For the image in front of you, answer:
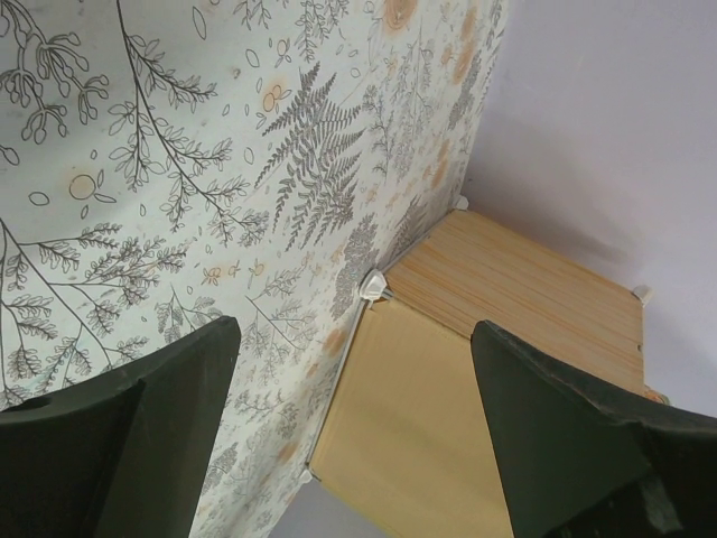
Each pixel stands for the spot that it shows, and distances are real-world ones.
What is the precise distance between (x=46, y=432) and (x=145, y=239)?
129 millimetres

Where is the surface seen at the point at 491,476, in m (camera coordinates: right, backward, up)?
(0.154, -0.512, -0.239)

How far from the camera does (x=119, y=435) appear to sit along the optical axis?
3.18 inches

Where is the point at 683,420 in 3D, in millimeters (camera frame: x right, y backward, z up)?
(51, -68, -23)

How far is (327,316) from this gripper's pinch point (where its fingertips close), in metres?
0.285

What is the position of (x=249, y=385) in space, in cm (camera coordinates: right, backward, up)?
(-9.0, -34.8, -8.8)

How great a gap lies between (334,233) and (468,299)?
229 mm

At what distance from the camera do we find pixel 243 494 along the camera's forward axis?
48.7 centimetres

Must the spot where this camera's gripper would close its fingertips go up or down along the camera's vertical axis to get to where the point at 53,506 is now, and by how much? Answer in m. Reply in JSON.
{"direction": "down", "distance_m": 0.017}

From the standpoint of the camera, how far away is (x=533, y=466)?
97mm

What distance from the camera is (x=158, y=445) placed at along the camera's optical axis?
0.313 ft

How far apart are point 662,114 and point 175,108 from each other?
0.527m

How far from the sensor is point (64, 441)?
0.066 m

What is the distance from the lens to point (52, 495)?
0.065m

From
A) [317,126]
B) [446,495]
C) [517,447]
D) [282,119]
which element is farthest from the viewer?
[446,495]

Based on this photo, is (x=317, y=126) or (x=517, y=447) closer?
(x=517, y=447)

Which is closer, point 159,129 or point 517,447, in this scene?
point 517,447

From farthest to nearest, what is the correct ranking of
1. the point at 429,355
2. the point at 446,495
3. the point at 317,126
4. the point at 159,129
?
the point at 446,495 → the point at 429,355 → the point at 317,126 → the point at 159,129

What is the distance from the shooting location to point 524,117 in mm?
575

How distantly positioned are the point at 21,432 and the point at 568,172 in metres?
0.656

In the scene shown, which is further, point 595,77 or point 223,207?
point 595,77

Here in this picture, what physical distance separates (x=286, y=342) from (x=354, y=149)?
0.557ft

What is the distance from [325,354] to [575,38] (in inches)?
17.41

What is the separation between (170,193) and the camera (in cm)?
17.8

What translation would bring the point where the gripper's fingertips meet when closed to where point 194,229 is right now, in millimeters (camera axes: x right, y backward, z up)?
(-74, -53, 40)

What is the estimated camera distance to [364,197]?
1.191 ft

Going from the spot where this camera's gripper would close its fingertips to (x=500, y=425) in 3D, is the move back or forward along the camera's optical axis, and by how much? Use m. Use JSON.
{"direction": "back", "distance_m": 0.029}
